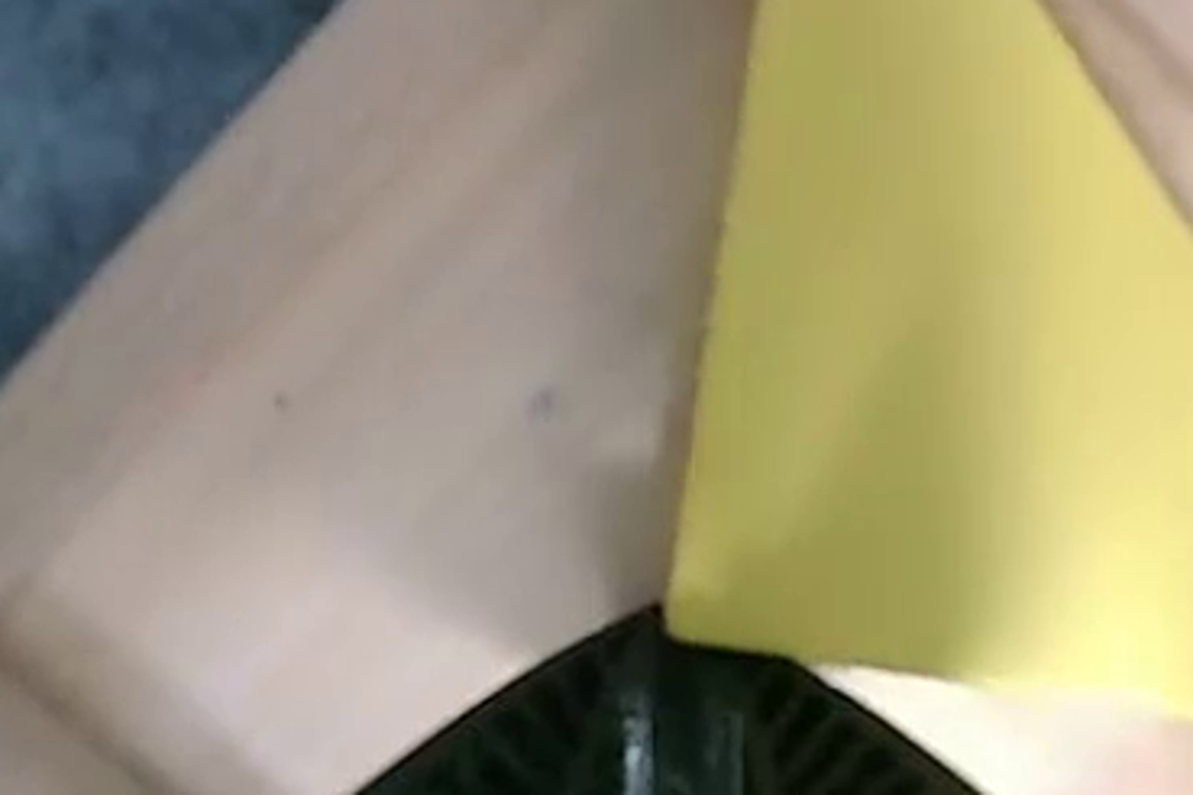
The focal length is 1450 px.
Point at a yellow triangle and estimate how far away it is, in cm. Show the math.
Position in the image: (1003, 318)
Opposite edges: (673, 562), (1185, 223)
Apparent size = √((1185 - 673)² + (562 - 223)²) = 614 px
Physical size ≈ 4.6 cm
Distance from the camera = focal length × physical size / apparent size = 1450 × 4.6 / 614 = 10.9 cm
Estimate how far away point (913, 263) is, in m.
0.107
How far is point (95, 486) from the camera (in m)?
0.116
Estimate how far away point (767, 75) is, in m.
0.105
